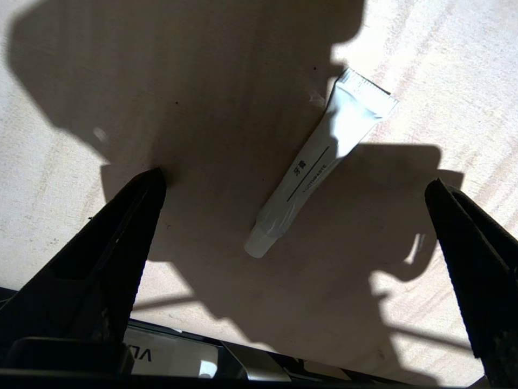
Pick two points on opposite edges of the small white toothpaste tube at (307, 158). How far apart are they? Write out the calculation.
Physical span ≈ 5.9 cm
Endpoints: (256, 216), (374, 83)
Span in pixels = √((374 - 256)² + (216 - 83)²) = 178 px
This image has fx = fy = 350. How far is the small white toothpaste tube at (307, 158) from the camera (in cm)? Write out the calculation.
Distance = focal length · physical span / span in pixels = 350 · 5.9 / 178 = 11.6 cm
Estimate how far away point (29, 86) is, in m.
0.10
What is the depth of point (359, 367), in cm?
18.5
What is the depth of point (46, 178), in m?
0.12
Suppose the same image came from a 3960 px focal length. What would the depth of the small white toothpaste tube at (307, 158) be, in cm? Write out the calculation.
Distance = focal length · physical span / span in pixels = 3960 · 5.9 / 178 = 131.3 cm
